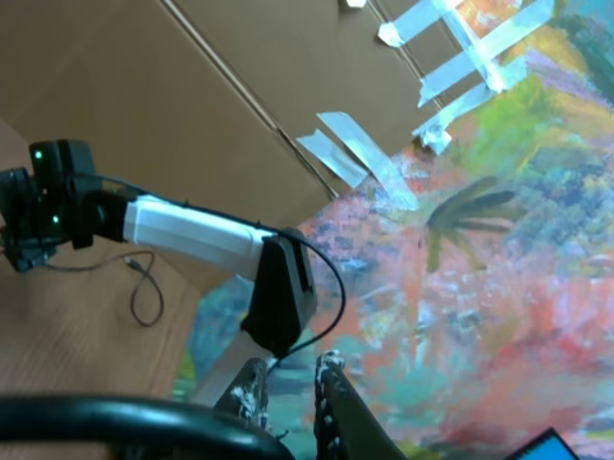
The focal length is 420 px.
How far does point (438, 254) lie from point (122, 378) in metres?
0.78

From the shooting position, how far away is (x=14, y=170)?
1.891ft

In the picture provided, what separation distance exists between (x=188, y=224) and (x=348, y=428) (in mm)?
445

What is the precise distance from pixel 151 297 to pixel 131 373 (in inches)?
8.13

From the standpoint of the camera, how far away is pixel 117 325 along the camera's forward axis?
789mm

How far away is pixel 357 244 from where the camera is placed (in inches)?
41.72

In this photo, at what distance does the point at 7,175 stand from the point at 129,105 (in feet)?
1.20

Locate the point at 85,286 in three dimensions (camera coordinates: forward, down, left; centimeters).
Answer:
(78.1, 10.9, 42.4)

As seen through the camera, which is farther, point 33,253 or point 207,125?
point 207,125

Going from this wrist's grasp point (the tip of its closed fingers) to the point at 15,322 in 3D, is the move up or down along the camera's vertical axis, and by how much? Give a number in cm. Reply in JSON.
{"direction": "down", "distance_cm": 11.0}

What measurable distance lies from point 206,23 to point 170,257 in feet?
1.80

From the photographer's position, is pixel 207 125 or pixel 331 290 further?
pixel 331 290

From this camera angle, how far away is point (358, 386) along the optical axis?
1284 mm

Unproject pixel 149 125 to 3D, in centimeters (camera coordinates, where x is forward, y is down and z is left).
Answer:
(89.3, -22.7, 34.3)

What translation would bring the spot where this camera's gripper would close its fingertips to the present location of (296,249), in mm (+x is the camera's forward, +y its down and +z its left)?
(385, -11, 9)

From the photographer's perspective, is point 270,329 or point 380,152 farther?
point 380,152

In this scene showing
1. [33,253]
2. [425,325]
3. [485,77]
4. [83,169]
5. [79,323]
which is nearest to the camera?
[83,169]

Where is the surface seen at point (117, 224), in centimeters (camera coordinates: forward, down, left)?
(49.3, -0.7, 22.8)

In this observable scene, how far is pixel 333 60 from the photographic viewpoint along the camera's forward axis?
0.85 m

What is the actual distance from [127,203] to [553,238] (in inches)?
40.64

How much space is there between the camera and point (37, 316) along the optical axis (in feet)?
2.17

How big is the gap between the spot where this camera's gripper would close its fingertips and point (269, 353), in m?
0.38

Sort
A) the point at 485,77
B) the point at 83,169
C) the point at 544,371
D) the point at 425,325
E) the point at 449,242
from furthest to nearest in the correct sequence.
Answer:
the point at 544,371
the point at 425,325
the point at 449,242
the point at 485,77
the point at 83,169

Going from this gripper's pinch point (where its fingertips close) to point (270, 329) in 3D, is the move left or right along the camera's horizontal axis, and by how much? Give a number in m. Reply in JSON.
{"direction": "left", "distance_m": 0.036}

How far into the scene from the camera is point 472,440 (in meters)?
1.41

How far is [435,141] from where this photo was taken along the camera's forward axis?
0.94 m

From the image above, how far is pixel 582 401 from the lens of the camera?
1.34 metres
